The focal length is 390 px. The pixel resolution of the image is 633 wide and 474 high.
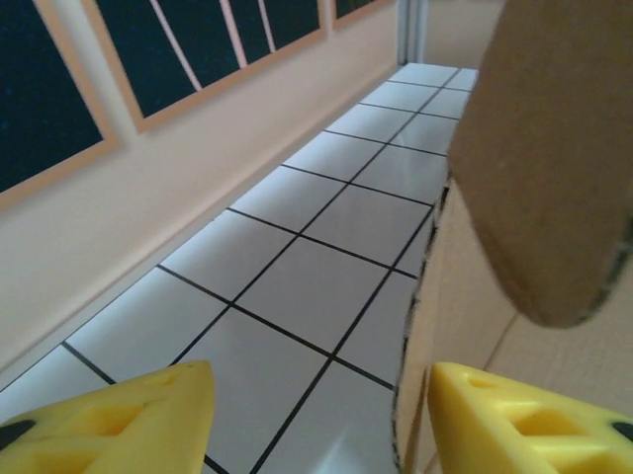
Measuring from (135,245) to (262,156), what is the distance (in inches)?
7.87

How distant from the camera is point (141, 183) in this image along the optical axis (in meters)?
0.379

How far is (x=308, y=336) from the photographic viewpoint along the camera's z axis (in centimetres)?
29.8

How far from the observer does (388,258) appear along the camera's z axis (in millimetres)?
351

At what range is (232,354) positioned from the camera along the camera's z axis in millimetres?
293

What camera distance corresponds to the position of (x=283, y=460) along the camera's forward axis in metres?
0.234

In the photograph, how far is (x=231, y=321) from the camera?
31.6cm

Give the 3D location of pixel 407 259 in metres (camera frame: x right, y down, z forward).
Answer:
(0.083, 0.018, 0.348)

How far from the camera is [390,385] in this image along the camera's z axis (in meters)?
0.262

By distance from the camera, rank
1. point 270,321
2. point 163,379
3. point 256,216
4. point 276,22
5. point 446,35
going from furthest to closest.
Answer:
point 446,35 > point 276,22 > point 256,216 > point 270,321 > point 163,379

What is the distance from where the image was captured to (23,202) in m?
0.300

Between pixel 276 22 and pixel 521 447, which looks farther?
pixel 276 22

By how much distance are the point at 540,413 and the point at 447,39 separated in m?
0.804

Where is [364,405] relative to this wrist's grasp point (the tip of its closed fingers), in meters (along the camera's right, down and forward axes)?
(0.031, 0.074, 0.160)

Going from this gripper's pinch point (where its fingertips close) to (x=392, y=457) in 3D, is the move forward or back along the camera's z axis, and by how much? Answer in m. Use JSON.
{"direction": "forward", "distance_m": 0.134}

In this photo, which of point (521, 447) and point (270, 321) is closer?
point (521, 447)

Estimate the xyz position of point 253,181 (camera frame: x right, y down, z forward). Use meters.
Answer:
(-0.073, -0.070, 0.472)

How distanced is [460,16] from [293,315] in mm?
662

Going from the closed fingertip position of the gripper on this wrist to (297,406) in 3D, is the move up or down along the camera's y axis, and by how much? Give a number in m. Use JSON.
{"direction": "down", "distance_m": 0.077}

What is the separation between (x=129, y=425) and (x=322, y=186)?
1.289 ft

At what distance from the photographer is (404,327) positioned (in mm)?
296

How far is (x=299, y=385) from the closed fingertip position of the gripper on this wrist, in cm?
18.8

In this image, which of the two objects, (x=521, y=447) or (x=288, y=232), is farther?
(x=288, y=232)

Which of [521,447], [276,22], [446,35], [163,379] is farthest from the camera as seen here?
[446,35]

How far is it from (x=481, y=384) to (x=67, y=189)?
13.77 inches

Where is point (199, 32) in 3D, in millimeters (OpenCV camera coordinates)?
(-114, -206, 385)

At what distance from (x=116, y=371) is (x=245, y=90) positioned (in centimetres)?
32.9
